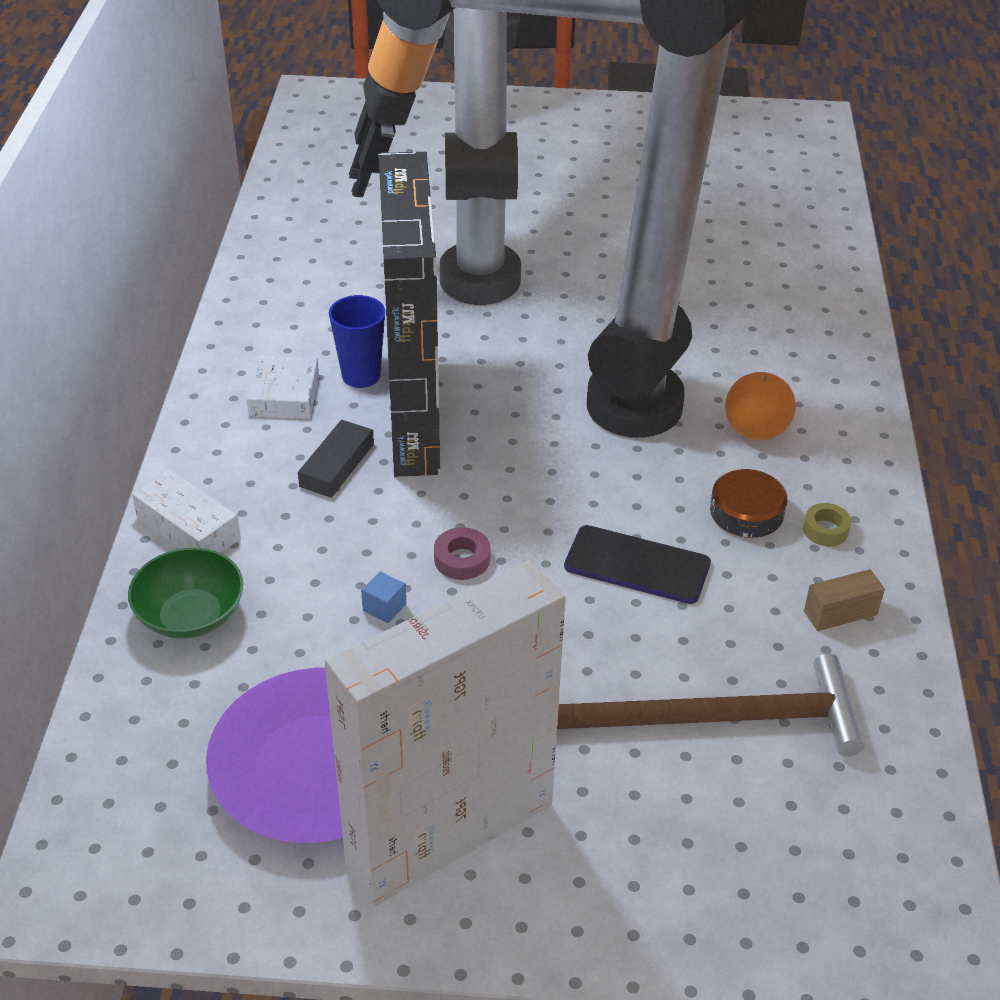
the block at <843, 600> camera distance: 1.58 m
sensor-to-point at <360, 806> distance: 1.26 m
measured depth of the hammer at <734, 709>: 1.50 m
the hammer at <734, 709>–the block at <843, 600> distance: 0.18 m
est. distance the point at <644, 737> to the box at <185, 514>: 0.56 m
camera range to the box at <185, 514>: 1.66 m
